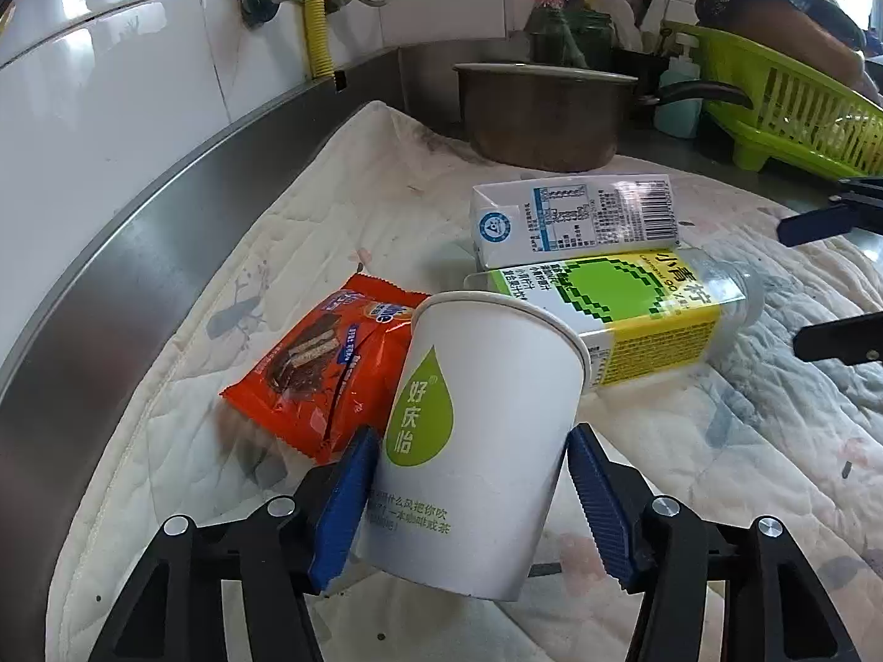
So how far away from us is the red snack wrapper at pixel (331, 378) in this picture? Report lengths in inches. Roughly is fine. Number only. 6
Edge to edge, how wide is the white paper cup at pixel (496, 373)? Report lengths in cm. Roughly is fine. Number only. 5
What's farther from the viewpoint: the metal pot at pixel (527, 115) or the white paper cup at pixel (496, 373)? metal pot
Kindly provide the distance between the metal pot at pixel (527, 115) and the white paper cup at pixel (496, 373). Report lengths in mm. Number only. 276
